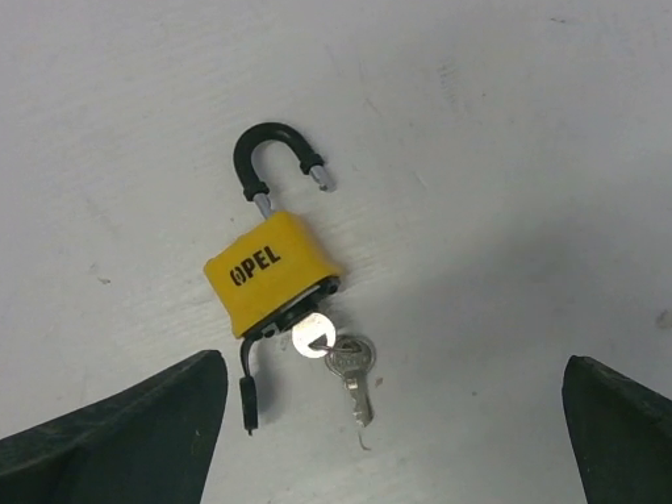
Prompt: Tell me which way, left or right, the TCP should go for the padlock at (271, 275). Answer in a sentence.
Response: The answer is left.

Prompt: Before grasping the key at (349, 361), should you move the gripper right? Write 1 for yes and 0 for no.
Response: 0

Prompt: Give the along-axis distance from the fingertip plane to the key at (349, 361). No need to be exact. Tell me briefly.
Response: 0.06 meters or so.

